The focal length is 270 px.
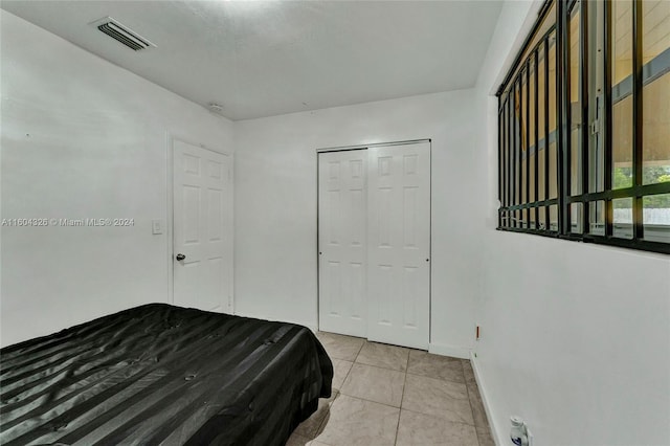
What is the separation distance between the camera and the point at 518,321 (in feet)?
4.20

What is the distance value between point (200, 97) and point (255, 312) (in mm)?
2536

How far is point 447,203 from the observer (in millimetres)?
2629

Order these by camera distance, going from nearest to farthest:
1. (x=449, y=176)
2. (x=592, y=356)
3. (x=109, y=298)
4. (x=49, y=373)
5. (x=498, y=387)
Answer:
(x=592, y=356) → (x=49, y=373) → (x=498, y=387) → (x=109, y=298) → (x=449, y=176)

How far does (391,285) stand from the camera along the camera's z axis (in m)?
2.84

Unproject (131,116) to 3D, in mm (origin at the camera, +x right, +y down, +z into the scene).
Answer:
(-1766, -921, 2330)

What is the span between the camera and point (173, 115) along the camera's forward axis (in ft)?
8.84

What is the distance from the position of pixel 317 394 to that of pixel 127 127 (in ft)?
8.54

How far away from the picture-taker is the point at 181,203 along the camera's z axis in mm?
2801

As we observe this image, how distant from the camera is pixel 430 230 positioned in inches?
106

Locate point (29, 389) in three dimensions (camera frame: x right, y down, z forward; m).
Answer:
(-1.29, 0.71, 1.14)

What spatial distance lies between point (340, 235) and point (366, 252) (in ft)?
1.18

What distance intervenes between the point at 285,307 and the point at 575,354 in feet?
9.42

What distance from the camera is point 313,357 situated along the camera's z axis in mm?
1733

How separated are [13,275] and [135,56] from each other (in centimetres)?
173

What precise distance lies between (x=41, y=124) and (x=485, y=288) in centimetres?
336

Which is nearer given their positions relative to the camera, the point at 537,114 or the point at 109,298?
the point at 537,114

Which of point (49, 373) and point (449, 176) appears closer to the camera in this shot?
point (49, 373)

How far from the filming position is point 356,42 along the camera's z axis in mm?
1907

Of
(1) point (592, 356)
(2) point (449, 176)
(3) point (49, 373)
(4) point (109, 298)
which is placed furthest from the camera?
(2) point (449, 176)

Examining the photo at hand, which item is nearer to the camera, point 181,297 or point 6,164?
point 6,164

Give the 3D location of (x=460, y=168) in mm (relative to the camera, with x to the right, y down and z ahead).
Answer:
(1205, -529, 2588)

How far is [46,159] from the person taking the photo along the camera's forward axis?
1.82m
